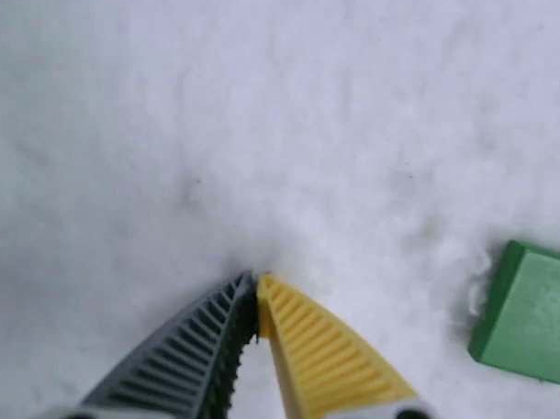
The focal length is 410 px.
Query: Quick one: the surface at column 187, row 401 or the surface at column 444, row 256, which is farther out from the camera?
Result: the surface at column 444, row 256
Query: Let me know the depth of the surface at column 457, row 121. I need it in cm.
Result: 11.1 cm
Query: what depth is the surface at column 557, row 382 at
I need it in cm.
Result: 11.4 cm
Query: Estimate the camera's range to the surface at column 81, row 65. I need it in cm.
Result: 11.2 cm
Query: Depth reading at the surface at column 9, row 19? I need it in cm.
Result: 11.1 cm
